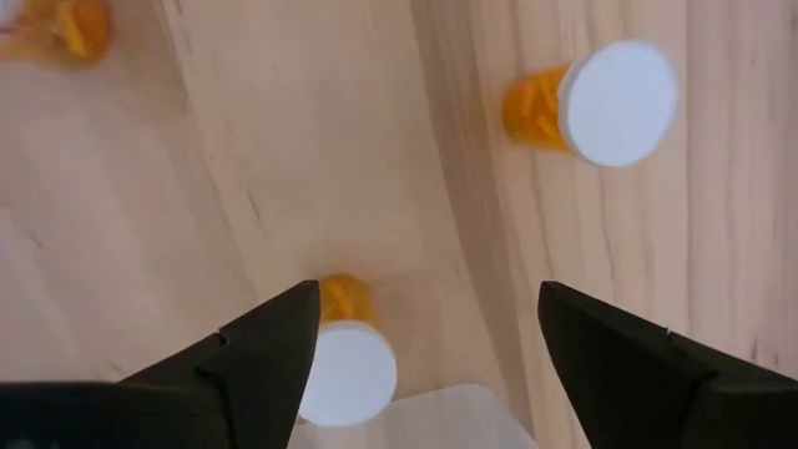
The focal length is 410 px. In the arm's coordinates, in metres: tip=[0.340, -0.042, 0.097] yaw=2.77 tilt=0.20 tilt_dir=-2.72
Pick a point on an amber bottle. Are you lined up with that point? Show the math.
Amber bottle: at (343, 362)
Going straight down, the gripper lands at: (387, 219)
Offset right in the picture ≈ -0.025 m
Offset up in the picture ≈ -0.046 m
Picture right, in the arm's axes = (cos(yaw), sin(yaw)) = (cos(2.77), sin(2.77)) = (-0.932, 0.363)
Picture up, in the arm's axes = (-sin(yaw), cos(yaw)) = (-0.363, -0.932)
Move = offset right · picture right + offset up · picture up = -0.025 · (-0.932, 0.363) + (-0.046) · (-0.363, -0.932) = (0.040, 0.034) m
New position = tip + move = (0.340, -0.042) + (0.040, 0.034) = (0.380, -0.008) m
Distance to move = √(0.040² + 0.034²) = 0.052 m
Lined up (within 0.02 m)? 0.052 ≥ 0.02, so no
